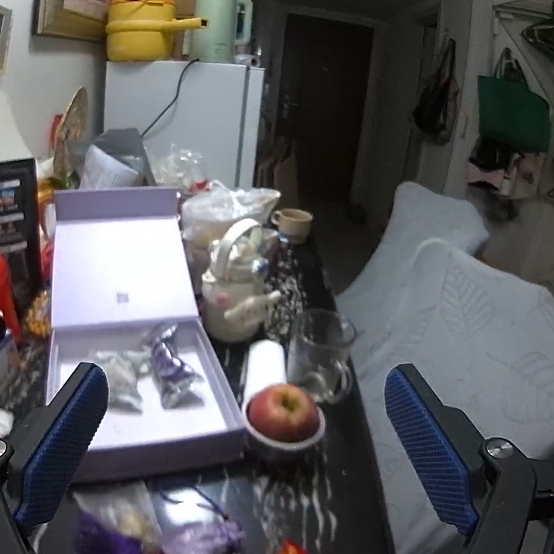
Exceeds 1.6in in width: the smooth red apple at (280,411)?
(A) Yes (B) No
Answer: (A) Yes
Camera distance of the smooth red apple at (280,411)?
(A) 3.7in (B) 1.8in (C) 15.6in (D) 7.6in
Answer: (C) 15.6in
Give me the range from the camera to the purple box at (122,280).
(A) 23.4in (B) 10.8in
Answer: (A) 23.4in
